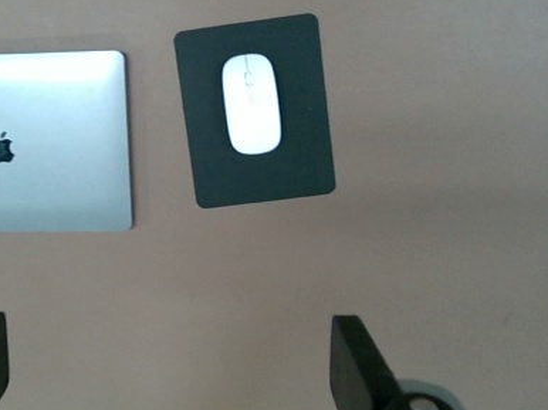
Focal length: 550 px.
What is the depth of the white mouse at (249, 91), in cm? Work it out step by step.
Actual span ≈ 11.2 cm
Edge pixels: (245, 55), (257, 153)
Span in pixels = √((257 - 245)² + (153 - 55)²) = 99 px
Depth = focal length · actual span / span in pixels = 550 · 11.2 / 99 = 62.2 cm
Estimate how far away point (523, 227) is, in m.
0.637
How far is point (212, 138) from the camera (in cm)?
64.1
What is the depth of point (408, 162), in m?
0.634
